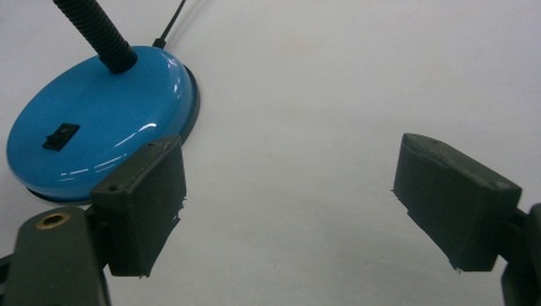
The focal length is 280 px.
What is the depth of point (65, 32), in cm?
33.3
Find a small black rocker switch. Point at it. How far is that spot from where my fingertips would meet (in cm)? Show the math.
Where the fingertips would meet: pixel (292, 168), depth ≈ 11.2 cm
Small black rocker switch: pixel (60, 137), depth ≈ 17.9 cm
Forward = object depth − fingertip depth = 17.9 − 11.2 = 6.7 cm
Right of the fingertips ≈ -14.5 cm
Down from the fingertips ≈ -1.7 cm
Distance = √(forward² + right² + down²) = √(6.7² + (-14.5)² + (-1.7)²) = 16.1 cm
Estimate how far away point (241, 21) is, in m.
0.27
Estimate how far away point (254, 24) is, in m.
0.26
